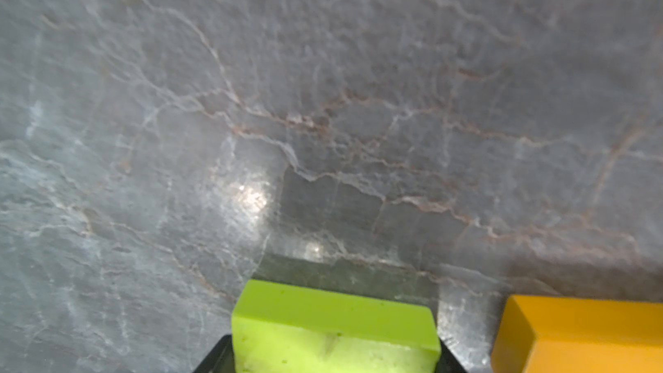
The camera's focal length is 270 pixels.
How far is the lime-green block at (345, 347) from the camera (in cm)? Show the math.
Real span ~ 5.9 cm
Edges: (232, 330), (436, 362)
Apparent span = sqrt((436 - 232)**2 + (362 - 330)**2) = 206 px
Depth = focal length * real span / apparent span = 270 * 5.9 / 206 = 7.7 cm
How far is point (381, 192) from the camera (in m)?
0.07
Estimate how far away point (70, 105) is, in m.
0.07
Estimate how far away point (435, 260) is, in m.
0.08
